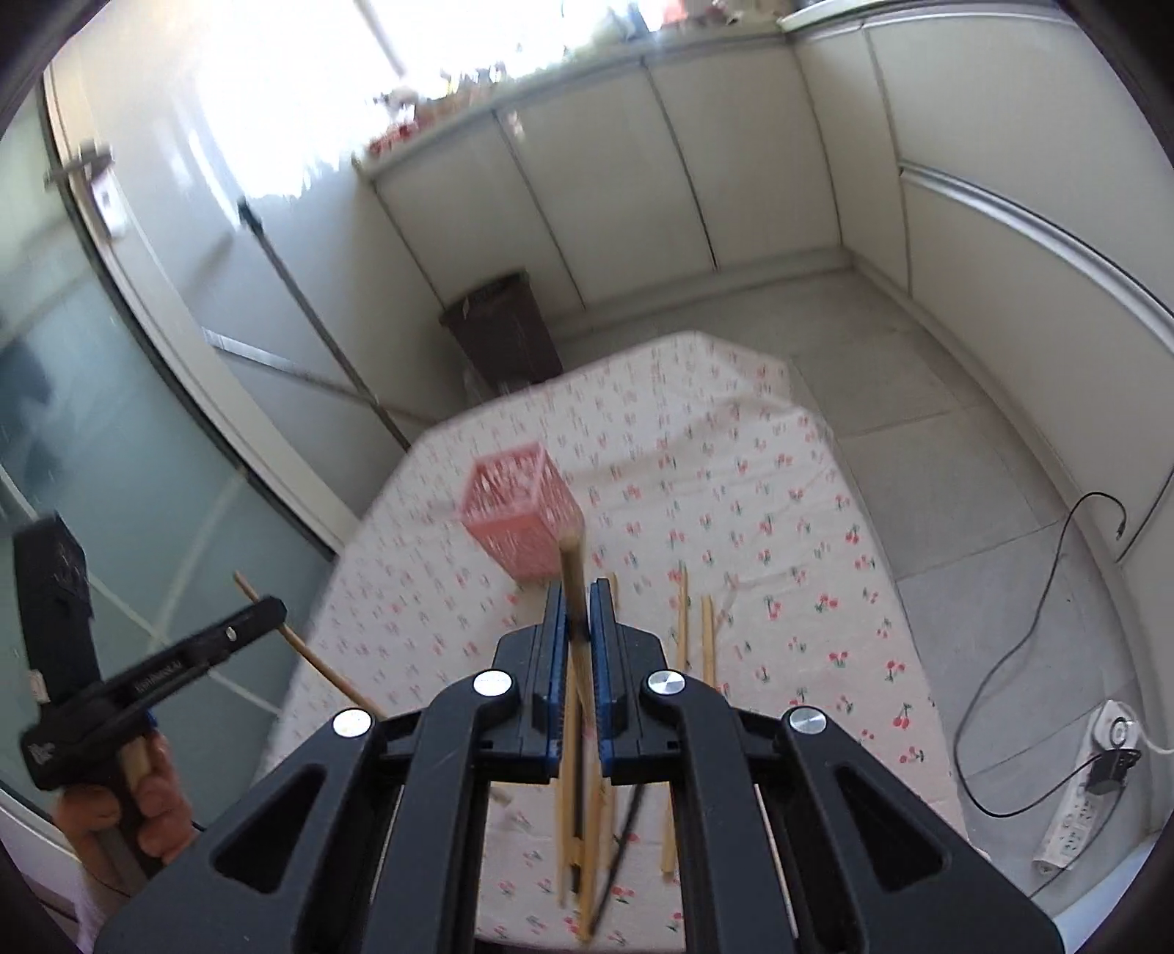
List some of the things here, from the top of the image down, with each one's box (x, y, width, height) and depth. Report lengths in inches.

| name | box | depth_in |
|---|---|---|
| black trash bin | [440, 271, 123, 123] | 39.9 |
| pink plastic basket | [459, 443, 125, 138] | 16.1 |

